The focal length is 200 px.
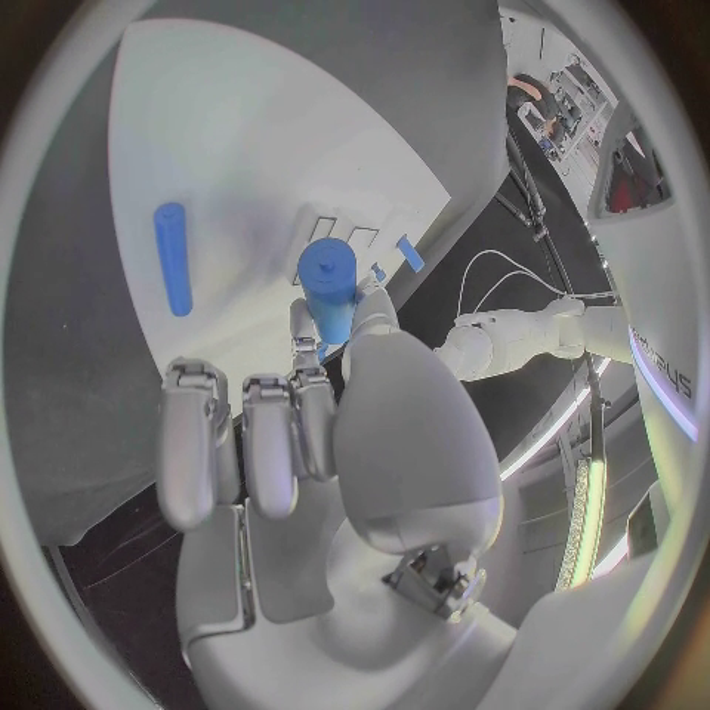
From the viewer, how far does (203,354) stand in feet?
0.479

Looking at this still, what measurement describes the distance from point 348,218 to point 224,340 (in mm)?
133

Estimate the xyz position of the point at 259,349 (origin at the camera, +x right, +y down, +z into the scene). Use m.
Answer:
(-0.102, -0.004, 0.219)

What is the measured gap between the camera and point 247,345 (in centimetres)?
19.3

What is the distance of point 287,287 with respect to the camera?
17.2 cm

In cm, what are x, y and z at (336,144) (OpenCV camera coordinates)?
(-0.7, -10.0, 9.3)

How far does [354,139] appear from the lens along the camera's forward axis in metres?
0.097

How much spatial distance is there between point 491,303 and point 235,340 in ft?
2.494

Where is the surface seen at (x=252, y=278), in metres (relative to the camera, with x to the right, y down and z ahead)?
(-0.069, -0.044, 0.131)

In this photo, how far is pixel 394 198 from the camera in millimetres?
173

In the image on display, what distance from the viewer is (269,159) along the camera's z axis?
77 mm

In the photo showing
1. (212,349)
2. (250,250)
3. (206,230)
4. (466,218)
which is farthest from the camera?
(466,218)

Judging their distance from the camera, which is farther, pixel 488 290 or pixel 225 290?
pixel 488 290

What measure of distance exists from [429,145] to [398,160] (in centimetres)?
4.7

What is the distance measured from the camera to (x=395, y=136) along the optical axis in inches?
4.44

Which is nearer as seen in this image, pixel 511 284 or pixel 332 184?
pixel 332 184

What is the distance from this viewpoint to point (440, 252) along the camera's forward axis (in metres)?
0.532

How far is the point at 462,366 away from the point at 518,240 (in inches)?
20.44

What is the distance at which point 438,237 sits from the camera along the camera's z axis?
40.1cm

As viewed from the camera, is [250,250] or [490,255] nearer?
[250,250]

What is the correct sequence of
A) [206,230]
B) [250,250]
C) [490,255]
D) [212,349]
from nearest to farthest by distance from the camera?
[206,230]
[250,250]
[212,349]
[490,255]

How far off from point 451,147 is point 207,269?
257 millimetres

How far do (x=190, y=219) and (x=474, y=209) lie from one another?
0.613m
